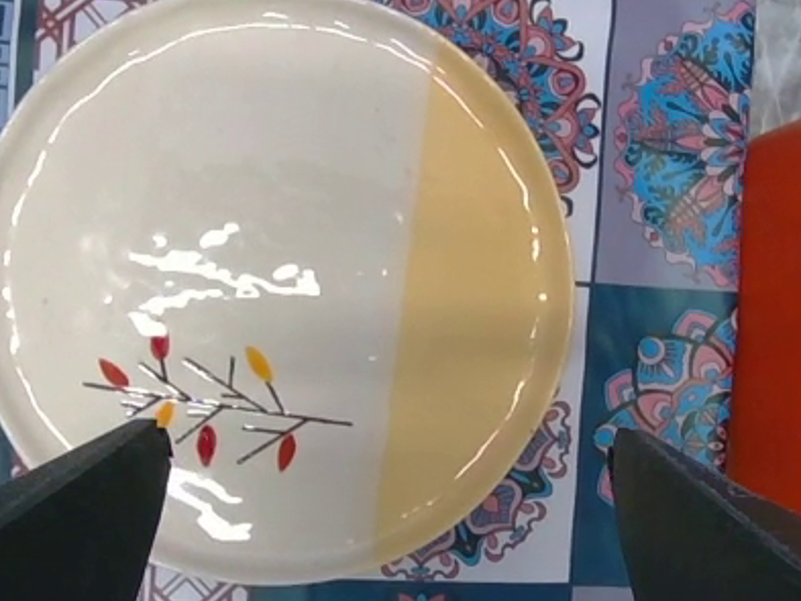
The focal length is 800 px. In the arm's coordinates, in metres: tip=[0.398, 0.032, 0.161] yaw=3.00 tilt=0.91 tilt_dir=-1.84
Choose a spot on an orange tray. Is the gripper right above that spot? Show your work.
Orange tray: pixel (781, 412)
Where the gripper would land: (343, 407)
Offset right in the image ~ 0.152 m
Offset up in the image ~ 0.001 m
Image right, in the arm's axes = (cos(yaw), sin(yaw)) = (cos(3.00), sin(3.00)) = (-0.990, 0.141)
Image up, in the arm's axes = (-sin(yaw), cos(yaw)) = (-0.141, -0.990)
Move = offset right * image right + offset up * image up = 0.152 * (-0.990, 0.141) + 0.001 * (-0.141, -0.990) = (-0.151, 0.020) m
Goal = tip + move = (0.398, 0.032) + (-0.151, 0.020) = (0.247, 0.052) m
Distance to move = sqrt((-0.151)**2 + 0.020**2) = 0.152 m
Lined up (within 0.02 m)? 0.152 >= 0.02, so no
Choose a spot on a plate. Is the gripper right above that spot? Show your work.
Plate: pixel (265, 223)
Where the gripper would land: (343, 407)
Offset right in the image ~ -0.028 m
Offset up in the image ~ 0.064 m
Image right, in the arm's axes = (cos(yaw), sin(yaw)) = (cos(3.00), sin(3.00)) = (-0.990, 0.141)
Image up, in the arm's axes = (-sin(yaw), cos(yaw)) = (-0.141, -0.990)
Move = offset right * image right + offset up * image up = -0.028 * (-0.990, 0.141) + 0.064 * (-0.141, -0.990) = (0.019, -0.067) m
Goal = tip + move = (0.398, 0.032) + (0.019, -0.067) = (0.417, -0.035) m
Distance to move = sqrt(0.019**2 + (-0.067)**2) = 0.070 m
Lined up (within 0.02 m)? 0.070 >= 0.02, so no
